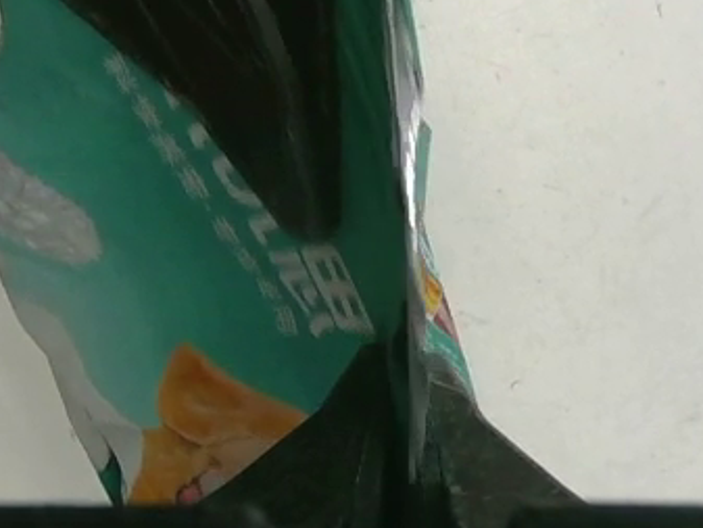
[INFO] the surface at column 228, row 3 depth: 10.9 cm
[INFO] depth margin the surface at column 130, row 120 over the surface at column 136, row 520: 13.5 cm
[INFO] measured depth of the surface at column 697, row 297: 58.4 cm
